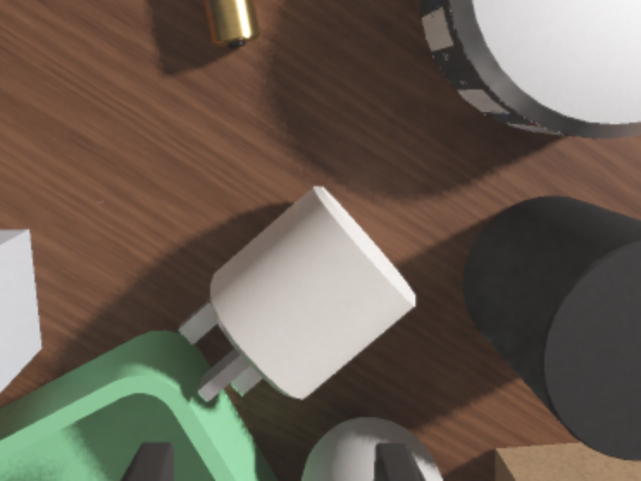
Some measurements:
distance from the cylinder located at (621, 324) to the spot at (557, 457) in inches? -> Looks like 3.2 inches.
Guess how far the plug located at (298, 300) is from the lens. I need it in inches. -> It's roughly 5.4 inches from the lens.
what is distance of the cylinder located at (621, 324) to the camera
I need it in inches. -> Around 5.2 inches.
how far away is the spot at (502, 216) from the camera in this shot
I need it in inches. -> Its depth is about 7.0 inches.
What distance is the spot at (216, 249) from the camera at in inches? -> Roughly 6.9 inches.
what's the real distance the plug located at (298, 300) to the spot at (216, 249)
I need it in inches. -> Straight line: 2.0 inches.
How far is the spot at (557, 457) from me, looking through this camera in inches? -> The depth is 7.7 inches.
